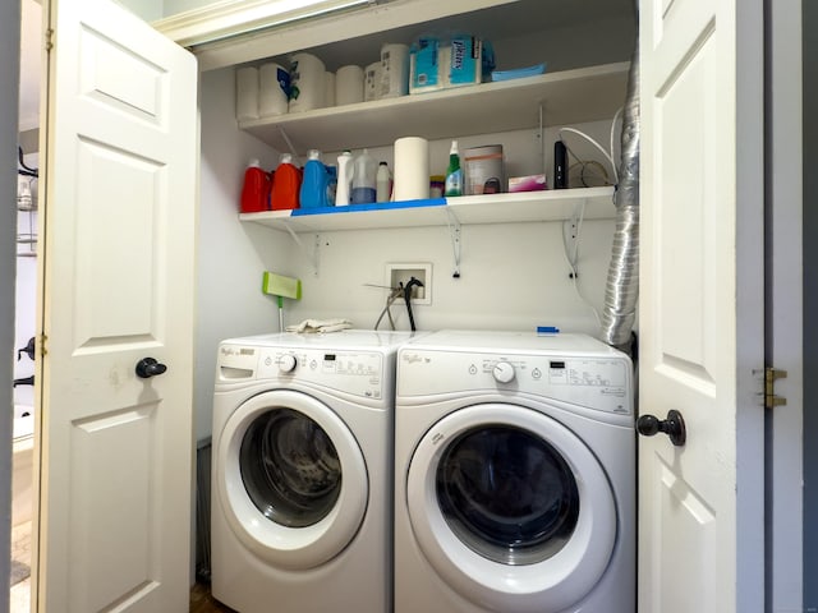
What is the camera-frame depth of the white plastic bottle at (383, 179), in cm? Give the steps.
Opposite edges: (383, 161), (383, 202)
Real span across the view ~ 18.2 cm
Span in pixels = 202 - 161 = 41 px
Focal length ~ 390 px
Distance = focal length * real span / span in pixels = 390 * 18.2 / 41 = 173.1 cm
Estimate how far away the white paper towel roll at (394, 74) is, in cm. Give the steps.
Opposite edges: (394, 43), (394, 97)
Real span across the view ~ 22.1 cm
Span in pixels = 97 - 43 = 54 px
Distance = focal length * real span / span in pixels = 390 * 22.1 / 54 = 159.6 cm
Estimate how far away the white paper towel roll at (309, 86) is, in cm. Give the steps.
Opposite edges: (308, 53), (304, 112)
Real span across the view ~ 25.9 cm
Span in pixels = sqrt((308 - 304)**2 + (112 - 53)**2) = 59 px
Distance = focal length * real span / span in pixels = 390 * 25.9 / 59 = 171.2 cm
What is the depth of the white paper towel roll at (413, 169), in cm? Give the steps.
Opposite edges: (410, 136), (410, 200)
Real span across the view ~ 25.6 cm
Span in pixels = 200 - 136 = 64 px
Distance = focal length * real span / span in pixels = 390 * 25.6 / 64 = 156.0 cm
